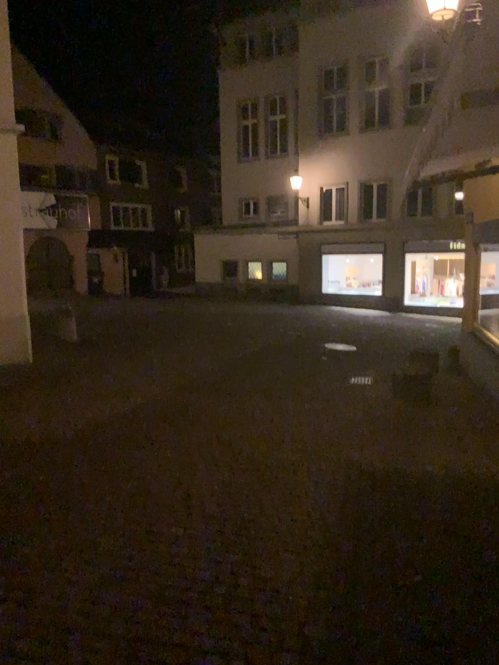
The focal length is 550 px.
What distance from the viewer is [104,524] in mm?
3357

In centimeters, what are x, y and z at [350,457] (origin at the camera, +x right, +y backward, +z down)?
(88, -476, 113)

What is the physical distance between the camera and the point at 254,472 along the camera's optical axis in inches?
172

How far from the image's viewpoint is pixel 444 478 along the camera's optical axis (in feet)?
14.3

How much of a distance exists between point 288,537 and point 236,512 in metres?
0.46

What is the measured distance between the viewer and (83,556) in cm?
297

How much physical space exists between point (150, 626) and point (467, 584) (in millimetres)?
1614

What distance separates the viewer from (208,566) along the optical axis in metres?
2.96

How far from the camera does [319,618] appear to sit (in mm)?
2572

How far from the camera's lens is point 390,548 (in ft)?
10.8

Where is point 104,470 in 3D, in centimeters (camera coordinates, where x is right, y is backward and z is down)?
(-111, -426, 112)

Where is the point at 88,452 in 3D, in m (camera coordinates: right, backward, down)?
(-1.34, -4.64, 1.06)

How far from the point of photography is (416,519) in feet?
12.1

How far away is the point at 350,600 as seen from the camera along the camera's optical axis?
8.96ft
